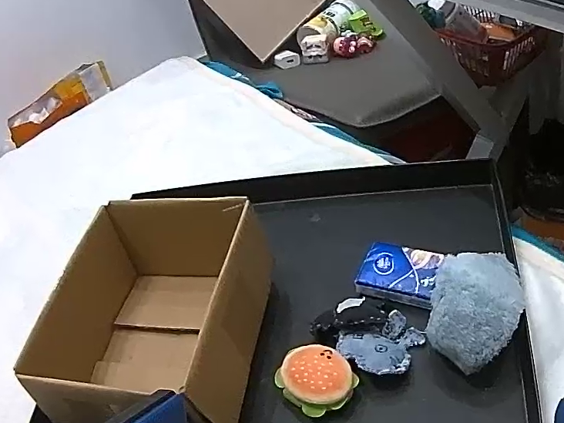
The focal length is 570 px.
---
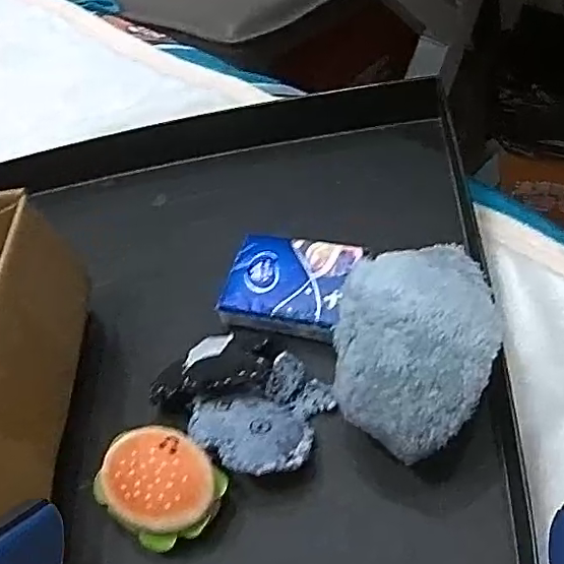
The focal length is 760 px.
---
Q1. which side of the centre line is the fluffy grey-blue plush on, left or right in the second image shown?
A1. right

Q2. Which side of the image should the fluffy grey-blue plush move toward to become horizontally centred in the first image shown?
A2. left

